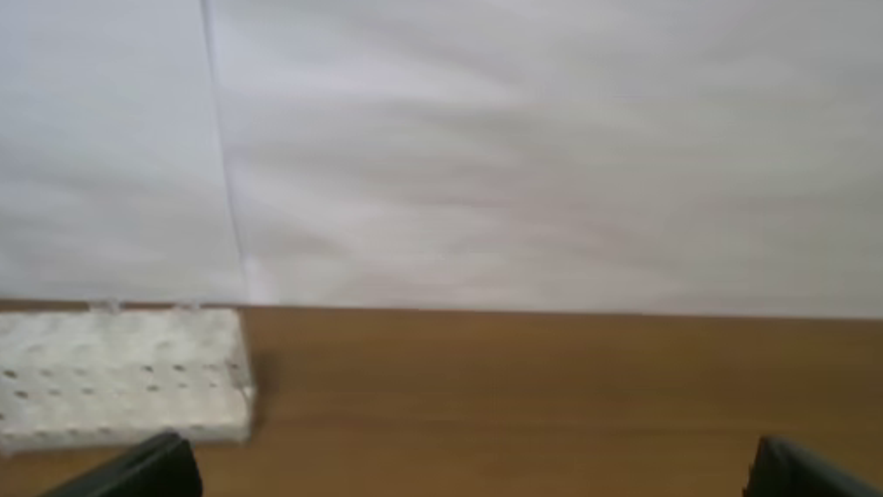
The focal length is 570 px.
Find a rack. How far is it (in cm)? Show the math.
Location: (105, 379)
Edges: (98, 308), (107, 446)
Span in pixels = √((107 - 98)² + (446 - 308)²) = 138 px
True span ≈ 10.9 cm
Distance = focal length · true span / span in pixels = 570 · 10.9 / 138 = 45.0 cm
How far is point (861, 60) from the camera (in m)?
0.501
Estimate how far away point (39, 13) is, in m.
0.449
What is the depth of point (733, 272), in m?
0.623
